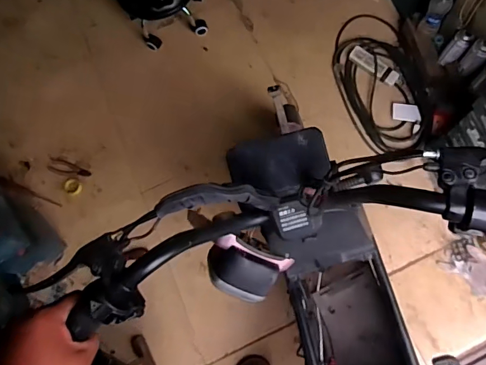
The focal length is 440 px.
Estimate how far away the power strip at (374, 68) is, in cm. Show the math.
Edges: (350, 50), (400, 79)
Physical size ≈ 21.1 cm
Apparent size = √((400 − 350)² + (79 − 50)²) = 58 px
Depth = focal length × physical size ÷ apparent size = 440 × 21.1 ÷ 58 = 160.1 cm
